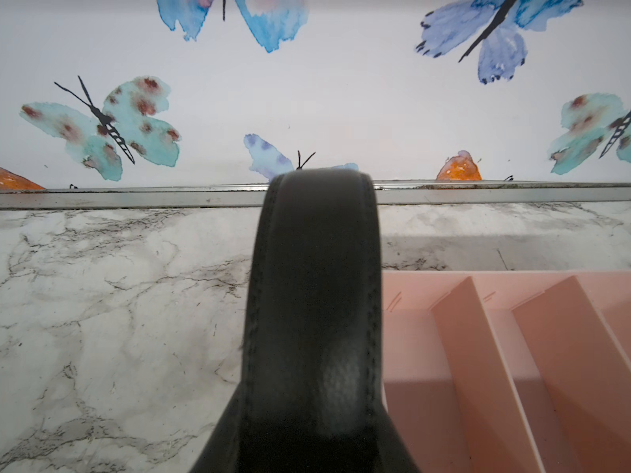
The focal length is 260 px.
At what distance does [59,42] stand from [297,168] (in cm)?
23.4

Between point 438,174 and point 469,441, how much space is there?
26.2cm

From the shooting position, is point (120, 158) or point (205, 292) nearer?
point (205, 292)

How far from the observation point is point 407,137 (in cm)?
30.5

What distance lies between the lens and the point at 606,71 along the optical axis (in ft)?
0.886

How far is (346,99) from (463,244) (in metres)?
0.186

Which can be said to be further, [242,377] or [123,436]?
[123,436]

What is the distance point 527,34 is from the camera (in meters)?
0.240

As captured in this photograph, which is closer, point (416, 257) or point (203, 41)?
point (203, 41)

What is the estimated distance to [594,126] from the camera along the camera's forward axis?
312 millimetres

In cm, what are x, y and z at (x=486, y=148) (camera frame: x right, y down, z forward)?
(19.5, -9.4, 32.3)

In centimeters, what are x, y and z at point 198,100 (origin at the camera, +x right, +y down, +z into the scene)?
(-11.5, -12.4, 25.2)

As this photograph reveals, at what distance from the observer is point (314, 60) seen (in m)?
0.239

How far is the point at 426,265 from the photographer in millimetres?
275

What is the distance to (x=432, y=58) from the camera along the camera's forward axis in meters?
0.247

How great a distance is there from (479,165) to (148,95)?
37.2 cm

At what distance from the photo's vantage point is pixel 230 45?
0.222 metres

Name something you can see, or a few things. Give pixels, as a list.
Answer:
- coiled belt [316, 286]
